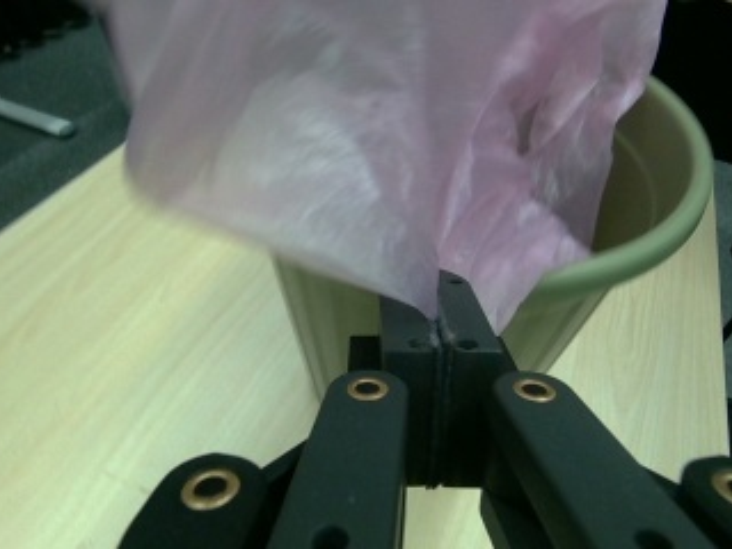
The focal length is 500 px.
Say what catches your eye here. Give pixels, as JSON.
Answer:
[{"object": "film", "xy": [371, 138]}, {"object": "bin", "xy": [646, 216]}]

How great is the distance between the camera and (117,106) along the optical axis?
1.843m

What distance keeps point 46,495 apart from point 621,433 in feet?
1.189

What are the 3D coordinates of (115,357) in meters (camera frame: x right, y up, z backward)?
(-0.182, -0.061, -0.361)

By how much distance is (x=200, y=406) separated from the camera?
0.336 meters

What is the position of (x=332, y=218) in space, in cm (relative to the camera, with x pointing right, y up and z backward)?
(-0.8, 1.3, -11.9)

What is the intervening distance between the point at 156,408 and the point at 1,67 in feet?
7.815

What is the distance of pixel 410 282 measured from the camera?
11.2 centimetres

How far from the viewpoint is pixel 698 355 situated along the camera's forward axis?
368 mm

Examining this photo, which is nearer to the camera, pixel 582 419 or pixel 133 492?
pixel 582 419

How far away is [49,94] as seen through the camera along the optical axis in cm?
189.6

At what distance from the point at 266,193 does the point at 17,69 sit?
2.501m

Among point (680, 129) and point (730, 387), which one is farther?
point (730, 387)

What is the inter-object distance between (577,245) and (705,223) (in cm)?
39.9

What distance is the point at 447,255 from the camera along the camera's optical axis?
0.150 m

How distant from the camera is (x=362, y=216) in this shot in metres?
0.119

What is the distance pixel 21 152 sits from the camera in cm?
164.3

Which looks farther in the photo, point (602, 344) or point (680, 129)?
point (602, 344)
